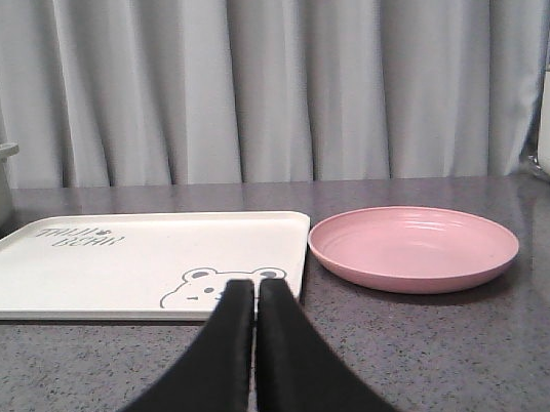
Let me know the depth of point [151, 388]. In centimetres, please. 7.3
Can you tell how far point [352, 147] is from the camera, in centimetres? 87.5
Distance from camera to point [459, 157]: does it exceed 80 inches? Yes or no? No.
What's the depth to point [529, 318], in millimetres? 413
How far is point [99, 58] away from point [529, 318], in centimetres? 77.7
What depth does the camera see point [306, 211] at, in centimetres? 71.6
